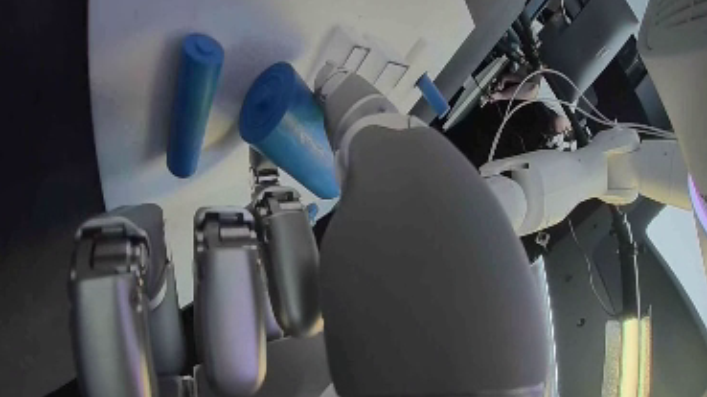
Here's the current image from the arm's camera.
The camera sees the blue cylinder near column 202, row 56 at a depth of 7.0 cm.
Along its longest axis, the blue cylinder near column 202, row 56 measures 4.7 cm.
